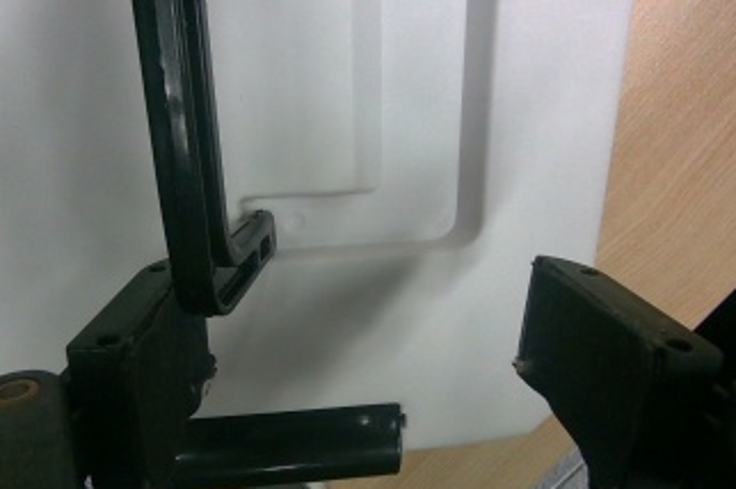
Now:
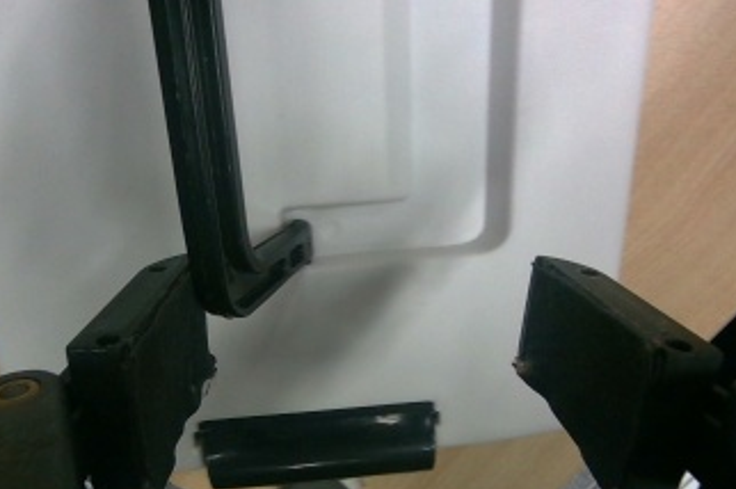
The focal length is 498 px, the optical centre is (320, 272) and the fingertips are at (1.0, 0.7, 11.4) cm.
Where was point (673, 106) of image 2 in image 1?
[650, 103]
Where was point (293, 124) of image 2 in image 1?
[255, 108]
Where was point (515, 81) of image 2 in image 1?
[491, 75]
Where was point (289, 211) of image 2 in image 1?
[248, 201]
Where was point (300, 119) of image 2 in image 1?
[262, 104]
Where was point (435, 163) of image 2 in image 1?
[405, 155]
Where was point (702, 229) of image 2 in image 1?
[677, 230]
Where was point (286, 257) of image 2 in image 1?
[257, 250]
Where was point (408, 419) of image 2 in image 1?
[375, 421]
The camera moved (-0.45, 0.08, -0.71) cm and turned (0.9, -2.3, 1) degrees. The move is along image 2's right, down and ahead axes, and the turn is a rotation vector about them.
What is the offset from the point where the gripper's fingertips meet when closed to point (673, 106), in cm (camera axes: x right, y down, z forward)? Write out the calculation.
Match in image 1: (650, 103)
Lens distortion: small
Corrected for the turn = (650, 103) rotated by (-0.9, 2.3, -1) degrees = (675, 101)
Parallax in y = 101 − 106 = -5 px, too small to triangulate
Depth ≈ 14.8 cm
Right of the camera = (x − centre x) × depth ÷ focal length = (673 − 320) × 14.8 ÷ 498 = 10.5 cm
Down from the camera = (y − centre y) × depth ÷ focal length = (106 − 272) × 14.8 ÷ 498 = -4.9 cm
From the fingertips = (right, down, depth) − fingertips = (10.5, -4.9, 14.8) − (1.0, 0.7, 11.4) = (9.5, -5.6, 3.4) cm
Is that point where the fingertips would close? no
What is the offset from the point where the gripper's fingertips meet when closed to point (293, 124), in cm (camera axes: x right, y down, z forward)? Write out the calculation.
Match in image 1: (255, 108)
Lens distortion: small
Corrected for the turn = (255, 108) rotated by (-0.9, 2.3, -1) degrees = (273, 118)
Parallax in x = 273 − 293 = -20 px
Pixels from centre = 273 − 320 = -47 px
Depth = (focal length × move right − pixels from centre × move ahead) ÷ parallax = (498 × (-0.45) − (-47) × (-0.71)) ÷ (-20) = (-224.1 − 33.37) ÷ (-20) = -257.47 ÷ (-20) = 12.9 cm
Right of the camera = (x − centre x) × depth ÷ focal length = (293 − 320) × 12.9 ÷ 498 = -0.7 cm
Down from the camera = (y − centre y) × depth ÷ focal length = (124 − 272) × 12.9 ÷ 498 = -3.8 cm
From the fingertips = (right, down, depth) − fingertips = (-0.7, -3.8, 12.9) − (1.0, 0.7, 11.4) = (-1.7, -4.5, 1.5) cm
Is that point where the fingertips would close? no
